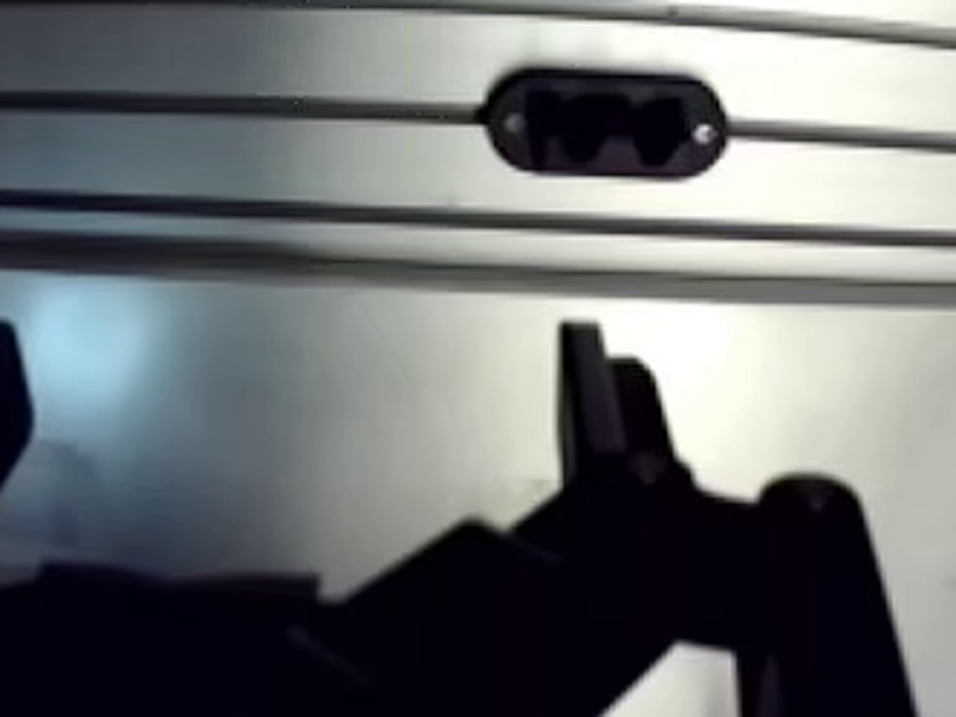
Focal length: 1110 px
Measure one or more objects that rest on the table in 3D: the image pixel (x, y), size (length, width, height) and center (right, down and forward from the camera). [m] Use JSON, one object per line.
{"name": "black oval plastic part", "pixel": [625, 125], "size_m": [0.102, 0.040, 0.031], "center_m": [0.055, -0.095, 0.452]}

